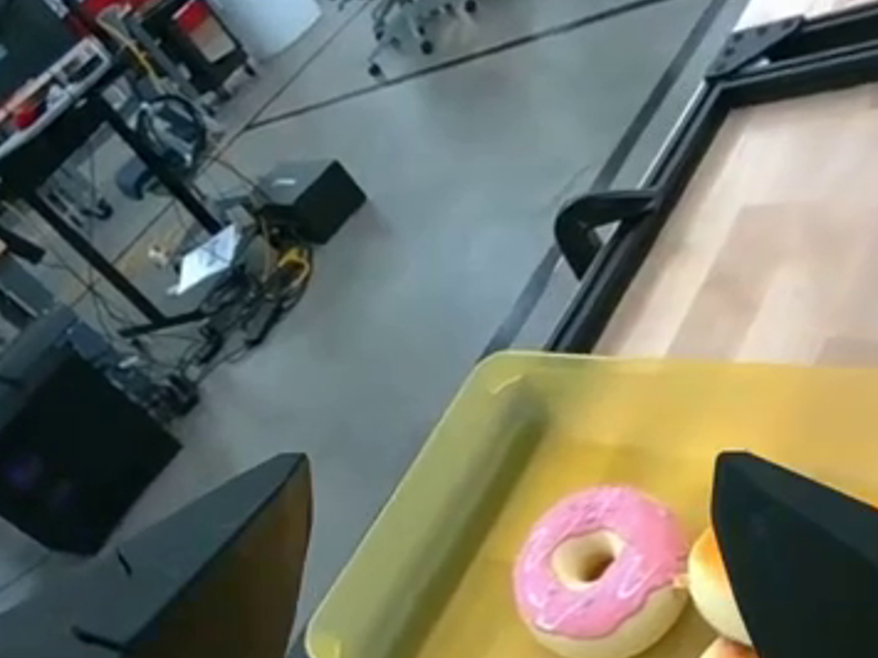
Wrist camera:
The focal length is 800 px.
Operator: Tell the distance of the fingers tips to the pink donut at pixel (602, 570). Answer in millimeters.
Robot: roughly 283 mm
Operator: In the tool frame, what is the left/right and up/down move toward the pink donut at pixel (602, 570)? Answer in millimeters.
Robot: right by 63 mm, then down by 171 mm
